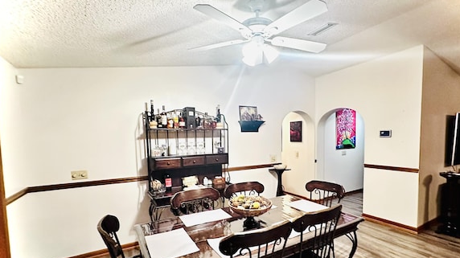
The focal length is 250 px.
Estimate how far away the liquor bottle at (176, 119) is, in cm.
339.8
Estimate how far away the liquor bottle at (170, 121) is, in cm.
335.5
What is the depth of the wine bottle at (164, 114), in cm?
331.2
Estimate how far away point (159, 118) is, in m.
3.32
